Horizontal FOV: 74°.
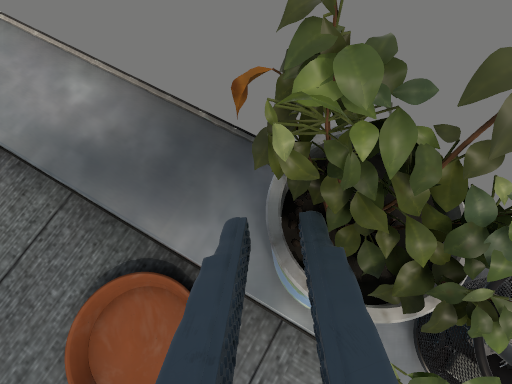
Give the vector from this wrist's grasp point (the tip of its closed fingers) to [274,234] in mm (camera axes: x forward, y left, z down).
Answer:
(7, 0, 3)

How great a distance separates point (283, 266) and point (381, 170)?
0.088 m

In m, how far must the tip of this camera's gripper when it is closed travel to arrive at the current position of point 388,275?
0.069

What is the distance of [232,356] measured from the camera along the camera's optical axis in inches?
3.85

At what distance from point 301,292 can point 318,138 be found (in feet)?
0.281

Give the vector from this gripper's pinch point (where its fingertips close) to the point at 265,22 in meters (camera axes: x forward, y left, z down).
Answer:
(0.021, 0.004, -0.113)

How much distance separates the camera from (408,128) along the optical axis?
11.1 centimetres

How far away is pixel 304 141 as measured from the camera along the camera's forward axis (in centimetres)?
15.3

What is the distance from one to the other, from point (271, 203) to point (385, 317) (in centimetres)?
7.7

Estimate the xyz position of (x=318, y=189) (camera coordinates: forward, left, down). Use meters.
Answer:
(0.161, -0.030, -0.001)

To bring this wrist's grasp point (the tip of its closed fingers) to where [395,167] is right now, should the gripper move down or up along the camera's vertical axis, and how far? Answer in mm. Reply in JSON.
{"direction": "up", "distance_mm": 27}

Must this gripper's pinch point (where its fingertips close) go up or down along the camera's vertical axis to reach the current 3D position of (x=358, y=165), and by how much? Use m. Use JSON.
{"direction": "up", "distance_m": 0.028}

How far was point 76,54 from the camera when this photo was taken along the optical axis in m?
0.361

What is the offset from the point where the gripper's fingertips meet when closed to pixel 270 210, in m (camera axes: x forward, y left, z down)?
(0.012, 0.001, -0.009)

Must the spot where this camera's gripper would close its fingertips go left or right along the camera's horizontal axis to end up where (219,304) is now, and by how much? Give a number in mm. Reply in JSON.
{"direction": "left", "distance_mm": 20}

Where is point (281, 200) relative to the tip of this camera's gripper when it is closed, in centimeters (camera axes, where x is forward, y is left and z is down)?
(1.7, -0.5, -1.4)

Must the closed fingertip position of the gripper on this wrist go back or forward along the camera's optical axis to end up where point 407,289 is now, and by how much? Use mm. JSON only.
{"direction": "back", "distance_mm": 21}

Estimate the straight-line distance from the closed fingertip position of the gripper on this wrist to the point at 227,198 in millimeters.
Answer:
135

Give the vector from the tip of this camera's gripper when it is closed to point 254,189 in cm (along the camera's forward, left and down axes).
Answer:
(13.2, 1.0, -2.1)

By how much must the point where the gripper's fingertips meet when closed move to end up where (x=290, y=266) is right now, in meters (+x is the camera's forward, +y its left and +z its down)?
(0.001, -0.008, 0.018)
